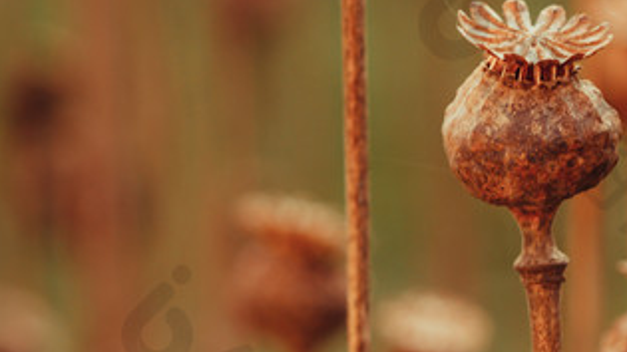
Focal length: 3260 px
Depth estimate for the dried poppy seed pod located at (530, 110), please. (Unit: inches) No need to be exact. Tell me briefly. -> About 21 inches from the camera.
